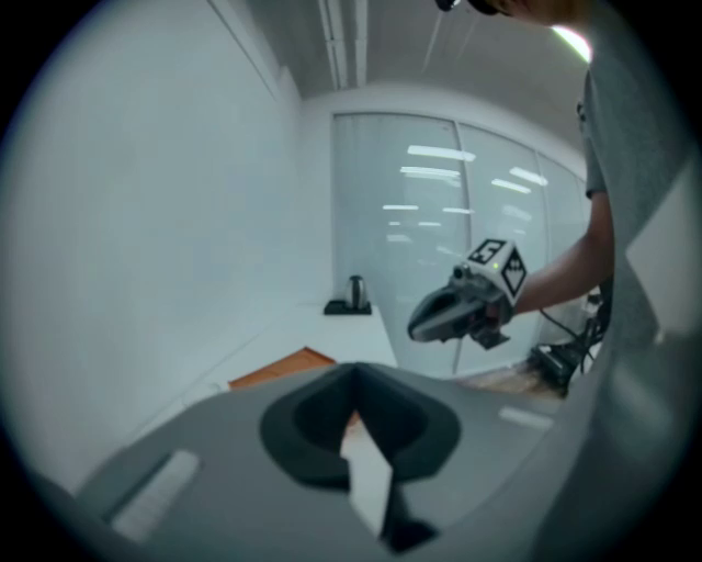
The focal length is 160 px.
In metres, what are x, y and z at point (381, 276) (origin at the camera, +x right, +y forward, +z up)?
(0.219, 1.221, 0.055)

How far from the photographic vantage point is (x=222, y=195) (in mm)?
473

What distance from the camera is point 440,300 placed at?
251 millimetres

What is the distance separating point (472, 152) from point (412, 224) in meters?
0.92

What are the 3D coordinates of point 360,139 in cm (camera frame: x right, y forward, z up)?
(6.8, 107.5, 114.2)

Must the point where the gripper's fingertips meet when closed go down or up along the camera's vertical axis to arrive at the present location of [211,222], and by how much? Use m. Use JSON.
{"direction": "up", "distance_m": 0.260}

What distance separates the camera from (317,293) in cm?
123.1

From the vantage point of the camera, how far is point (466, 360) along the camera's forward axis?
4.072 feet

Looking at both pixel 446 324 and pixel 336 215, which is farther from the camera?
pixel 336 215

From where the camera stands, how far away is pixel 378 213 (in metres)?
1.16

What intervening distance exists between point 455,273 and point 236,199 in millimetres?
776

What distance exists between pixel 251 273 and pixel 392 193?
42.28 inches

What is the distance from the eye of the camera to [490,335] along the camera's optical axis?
0.21m

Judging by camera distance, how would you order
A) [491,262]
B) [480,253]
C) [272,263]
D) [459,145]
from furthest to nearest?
[459,145] > [272,263] > [480,253] > [491,262]

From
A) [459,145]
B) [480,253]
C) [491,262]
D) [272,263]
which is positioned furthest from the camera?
[459,145]

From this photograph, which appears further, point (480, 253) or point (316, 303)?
point (316, 303)

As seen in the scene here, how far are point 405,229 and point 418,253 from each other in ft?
0.65

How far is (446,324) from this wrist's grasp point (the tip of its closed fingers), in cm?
13.5

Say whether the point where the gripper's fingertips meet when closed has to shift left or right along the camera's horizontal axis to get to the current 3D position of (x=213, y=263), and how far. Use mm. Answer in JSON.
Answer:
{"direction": "left", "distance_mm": 477}

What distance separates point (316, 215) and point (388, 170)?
0.65 meters

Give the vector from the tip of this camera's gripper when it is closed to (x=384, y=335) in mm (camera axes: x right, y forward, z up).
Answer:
(140, 613, -182)

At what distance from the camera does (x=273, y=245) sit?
2.798 feet

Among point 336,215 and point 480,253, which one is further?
point 336,215

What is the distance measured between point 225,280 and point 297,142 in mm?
1242

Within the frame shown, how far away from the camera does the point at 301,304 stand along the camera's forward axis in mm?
1195

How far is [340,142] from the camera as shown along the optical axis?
1088 mm

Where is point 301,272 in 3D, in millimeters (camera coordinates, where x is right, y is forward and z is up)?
(-383, 1222, 81)
